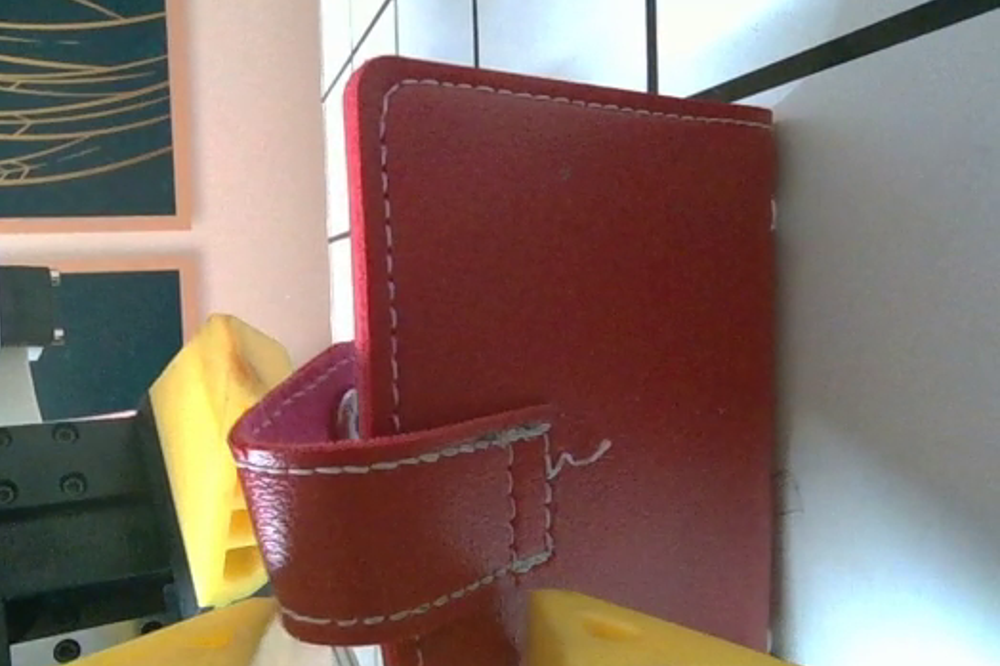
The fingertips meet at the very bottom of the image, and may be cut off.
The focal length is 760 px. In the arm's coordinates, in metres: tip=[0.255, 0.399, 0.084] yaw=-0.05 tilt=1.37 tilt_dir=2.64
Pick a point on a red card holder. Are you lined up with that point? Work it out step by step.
Red card holder: at (556, 371)
Where the gripper would land if lowered straight down: (474, 626)
Error right in the picture: about -0.001 m
Error up in the picture: about 0.032 m
Picture right, in the arm's axes = (cos(yaw), sin(yaw)) = (cos(-0.05), sin(-0.05)) = (0.999, -0.050)
Picture up, in the arm's axes = (-sin(yaw), cos(yaw)) = (0.050, 0.999)
Move = error right * picture right + error up * picture up = -0.001 * (0.999, -0.050) + 0.032 * (0.050, 0.999) = (0.001, 0.032) m
Goal = tip + move = (0.255, 0.399) + (0.001, 0.032) = (0.256, 0.431) m
Length of the move = sqrt(0.001^2 + 0.032^2) = 0.032 m
Lined up (within 0.02 m)? 0.032 >= 0.02, so no
